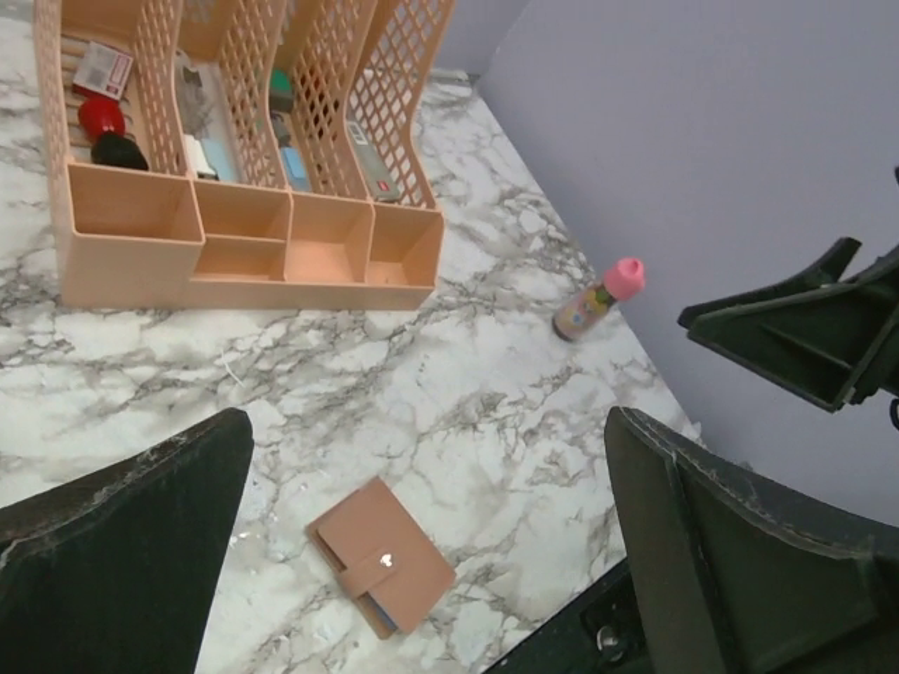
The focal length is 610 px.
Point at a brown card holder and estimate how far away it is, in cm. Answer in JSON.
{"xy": [395, 575], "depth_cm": 46.4}
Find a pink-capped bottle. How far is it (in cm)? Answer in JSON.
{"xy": [622, 281], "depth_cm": 69.4}
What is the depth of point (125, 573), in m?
0.090
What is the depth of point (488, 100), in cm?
101.4
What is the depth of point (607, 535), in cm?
63.6
